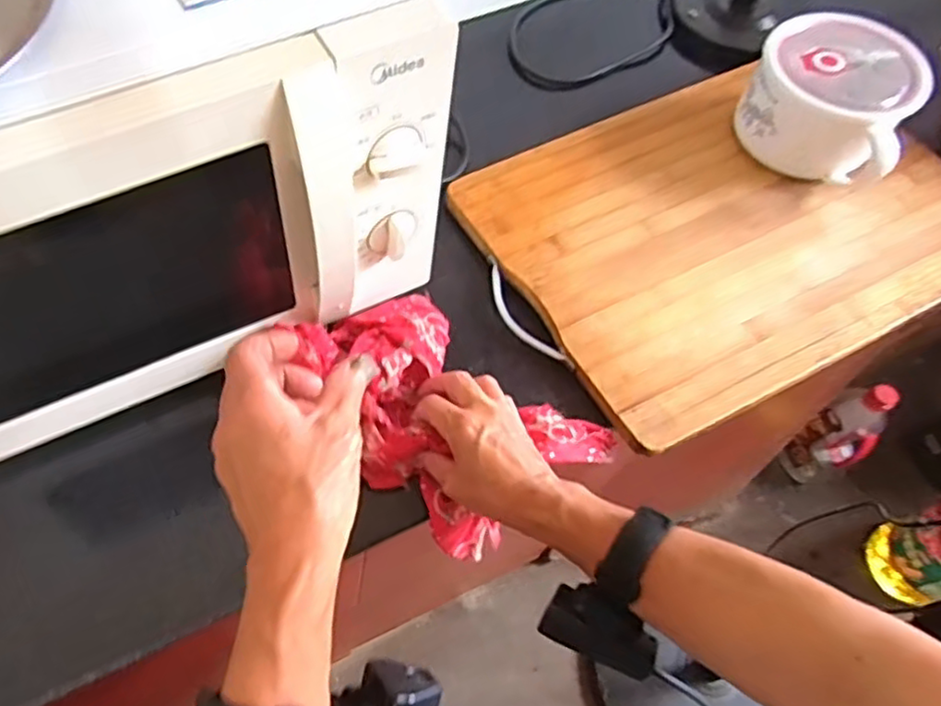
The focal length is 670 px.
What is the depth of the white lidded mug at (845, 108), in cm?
62.8
